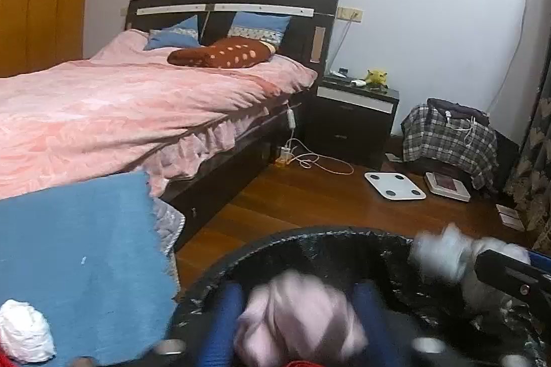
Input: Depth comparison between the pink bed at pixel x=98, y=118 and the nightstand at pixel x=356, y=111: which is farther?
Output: the nightstand
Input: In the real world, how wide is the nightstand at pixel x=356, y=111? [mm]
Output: 509 mm
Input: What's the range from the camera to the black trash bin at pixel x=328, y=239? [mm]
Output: 352 mm
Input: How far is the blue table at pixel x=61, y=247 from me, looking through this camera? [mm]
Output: 279 mm
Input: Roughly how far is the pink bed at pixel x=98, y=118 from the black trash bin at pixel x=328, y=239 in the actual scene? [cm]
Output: 66.2 cm
